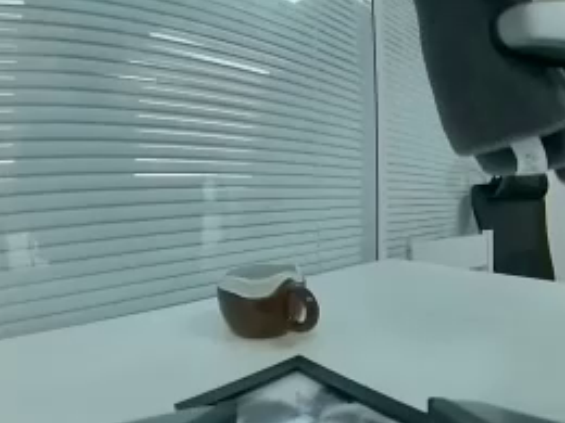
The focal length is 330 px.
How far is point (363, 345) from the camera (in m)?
0.339
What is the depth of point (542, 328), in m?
0.356
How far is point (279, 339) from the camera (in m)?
0.354
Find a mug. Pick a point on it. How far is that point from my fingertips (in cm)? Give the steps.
Where the fingertips would meet: pixel (350, 391), depth ≈ 11.0 cm
Mug: pixel (266, 306), depth ≈ 33.7 cm
Forward = object depth - fingertip depth = 33.7 - 11.0 = 22.7 cm
Right of the fingertips ≈ -7.3 cm
Down from the fingertips ≈ 1.6 cm
Distance = √(forward² + right² + down²) = √(22.7² + (-7.3)² + 1.6²) = 23.9 cm
